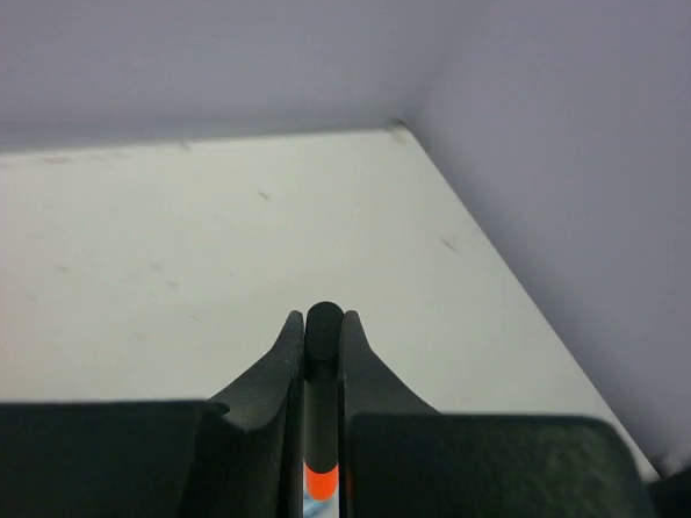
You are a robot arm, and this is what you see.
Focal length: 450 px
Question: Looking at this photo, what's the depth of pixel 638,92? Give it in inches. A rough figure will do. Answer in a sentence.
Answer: Seen from the camera, pixel 638,92 lies at a depth of 24 in.

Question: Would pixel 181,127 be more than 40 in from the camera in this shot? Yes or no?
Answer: no

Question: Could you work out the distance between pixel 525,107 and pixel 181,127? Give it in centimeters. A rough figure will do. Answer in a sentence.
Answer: The estimated distance from pixel 181,127 to pixel 525,107 is 53 cm.

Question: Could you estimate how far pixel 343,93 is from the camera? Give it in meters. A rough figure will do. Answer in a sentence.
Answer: Pixel 343,93 lies at roughly 0.75 m from the camera.

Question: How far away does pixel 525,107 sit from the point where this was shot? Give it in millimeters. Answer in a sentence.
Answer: The range from the camera to pixel 525,107 is 731 mm.

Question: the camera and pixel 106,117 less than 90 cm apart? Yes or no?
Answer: yes

